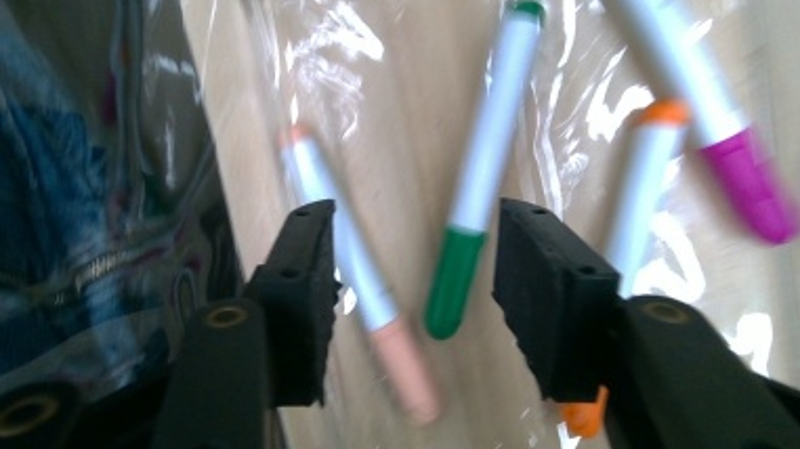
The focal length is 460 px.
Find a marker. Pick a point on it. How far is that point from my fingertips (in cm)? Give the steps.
Where the fingertips would meet: at (413, 230), depth ≈ 11.2 cm
Marker: at (481, 173), depth ≈ 17.5 cm
Ahead = object depth − fingertip depth = 17.5 − 11.2 = 6.3 cm
Right of the fingertips ≈ 3.1 cm
Down from the fingertips ≈ -1.8 cm
Straight-line distance = √(ahead² + right² + down²) = √(6.3² + 3.1² + (-1.8)²) = 7.2 cm
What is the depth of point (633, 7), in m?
0.172
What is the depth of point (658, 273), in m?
0.187
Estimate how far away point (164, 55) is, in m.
0.217
